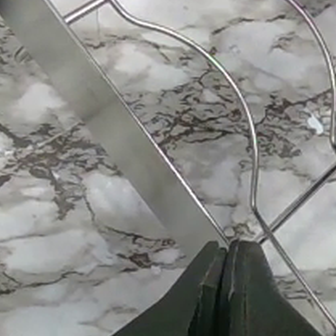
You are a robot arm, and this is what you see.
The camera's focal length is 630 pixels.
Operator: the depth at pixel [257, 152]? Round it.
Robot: Approximately 0.24 metres.
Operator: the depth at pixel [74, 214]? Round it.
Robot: Approximately 0.22 metres.
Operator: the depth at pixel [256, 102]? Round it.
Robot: Approximately 0.25 metres.
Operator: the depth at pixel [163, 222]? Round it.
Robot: Approximately 0.22 metres.
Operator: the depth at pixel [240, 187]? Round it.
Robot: Approximately 0.24 metres.
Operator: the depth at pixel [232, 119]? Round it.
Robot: Approximately 0.24 metres.
